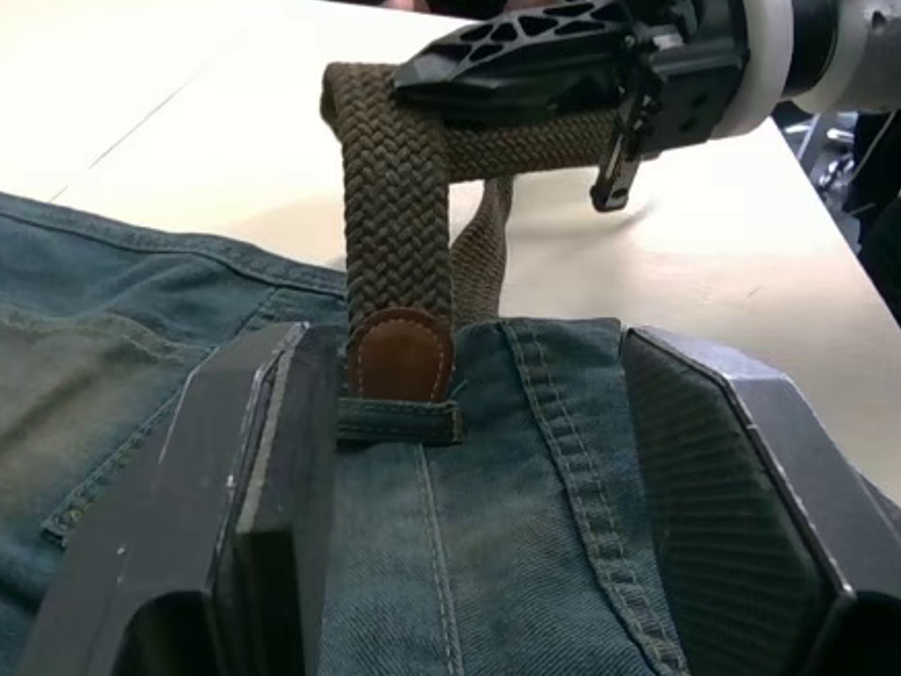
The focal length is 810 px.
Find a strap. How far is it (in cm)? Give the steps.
Pixel: (403, 159)
Endpoints: (405, 398), (461, 130)
Span in the image = √((461 - 405)² + (398 - 130)²) = 274 px
Physical span ≈ 8.9 cm
Depth = focal length × physical span / span in the image = 810 × 8.9 / 274 = 26.3 cm
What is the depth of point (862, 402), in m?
0.317
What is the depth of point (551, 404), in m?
0.267
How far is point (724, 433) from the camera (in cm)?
7.0
